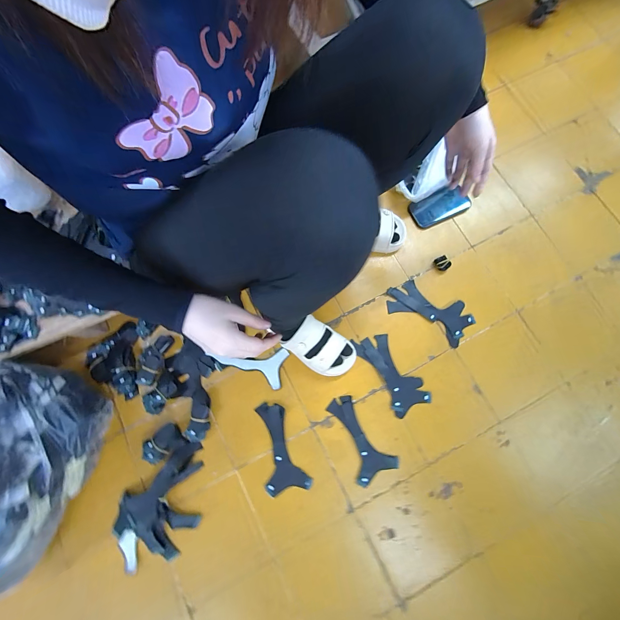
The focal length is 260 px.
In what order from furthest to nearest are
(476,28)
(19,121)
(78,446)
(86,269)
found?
(78,446)
(86,269)
(476,28)
(19,121)

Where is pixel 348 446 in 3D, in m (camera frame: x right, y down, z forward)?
(0.090, 0.317, 0.607)

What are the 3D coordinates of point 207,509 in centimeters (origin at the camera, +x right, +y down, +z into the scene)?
(-23.1, 44.8, 58.7)

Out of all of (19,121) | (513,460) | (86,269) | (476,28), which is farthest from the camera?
(513,460)

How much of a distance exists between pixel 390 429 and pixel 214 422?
0.410 metres

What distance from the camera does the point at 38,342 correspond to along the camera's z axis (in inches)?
21.47

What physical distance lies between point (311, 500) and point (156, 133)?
693 mm

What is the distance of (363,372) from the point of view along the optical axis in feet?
2.107

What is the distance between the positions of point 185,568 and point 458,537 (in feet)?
1.944

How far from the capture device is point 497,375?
636 millimetres

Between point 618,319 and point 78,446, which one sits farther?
point 618,319

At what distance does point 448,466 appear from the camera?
0.596 metres

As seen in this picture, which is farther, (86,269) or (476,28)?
(86,269)

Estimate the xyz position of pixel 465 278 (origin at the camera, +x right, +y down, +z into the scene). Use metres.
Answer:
(0.406, -0.083, 0.684)

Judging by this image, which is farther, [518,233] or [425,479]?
[518,233]

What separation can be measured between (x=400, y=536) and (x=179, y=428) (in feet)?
1.806

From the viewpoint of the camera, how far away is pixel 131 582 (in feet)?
1.818

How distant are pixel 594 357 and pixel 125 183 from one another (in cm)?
96.7

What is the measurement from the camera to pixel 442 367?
2.116 feet

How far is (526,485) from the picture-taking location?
0.582 m

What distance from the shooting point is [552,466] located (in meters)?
0.592

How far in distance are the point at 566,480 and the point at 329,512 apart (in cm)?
53.1

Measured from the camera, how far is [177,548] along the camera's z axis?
1.853ft
